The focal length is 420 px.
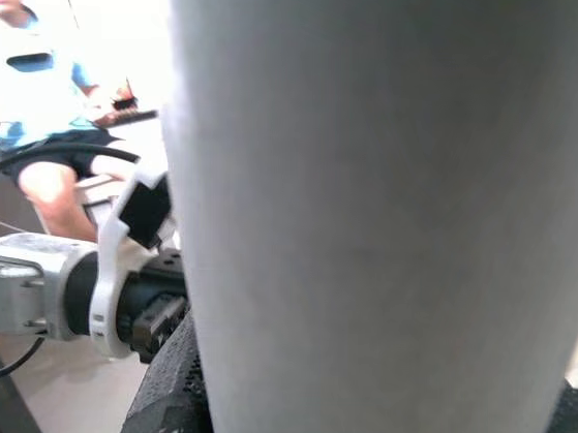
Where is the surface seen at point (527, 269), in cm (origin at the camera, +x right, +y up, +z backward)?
(2.8, -0.6, -4.8)

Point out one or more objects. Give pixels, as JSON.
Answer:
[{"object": "seated person", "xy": [31, 84]}]

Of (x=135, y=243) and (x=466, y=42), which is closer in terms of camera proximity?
(x=466, y=42)

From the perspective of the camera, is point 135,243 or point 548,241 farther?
point 135,243

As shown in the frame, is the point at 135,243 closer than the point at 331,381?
No

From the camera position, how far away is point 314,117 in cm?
4.4

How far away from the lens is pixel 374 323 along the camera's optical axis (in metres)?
0.05

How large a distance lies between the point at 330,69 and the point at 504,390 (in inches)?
1.88

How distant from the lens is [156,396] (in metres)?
0.07

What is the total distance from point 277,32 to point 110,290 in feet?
0.66

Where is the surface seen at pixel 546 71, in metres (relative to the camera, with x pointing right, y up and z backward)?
(0.025, 0.014, -0.041)

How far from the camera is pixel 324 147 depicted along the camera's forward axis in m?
0.04

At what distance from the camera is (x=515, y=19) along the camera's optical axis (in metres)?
0.04

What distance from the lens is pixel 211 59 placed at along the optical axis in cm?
4.7

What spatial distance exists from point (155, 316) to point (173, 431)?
0.15 m

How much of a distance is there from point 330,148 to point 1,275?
249 mm

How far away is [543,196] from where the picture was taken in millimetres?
45

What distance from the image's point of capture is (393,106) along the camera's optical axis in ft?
0.14
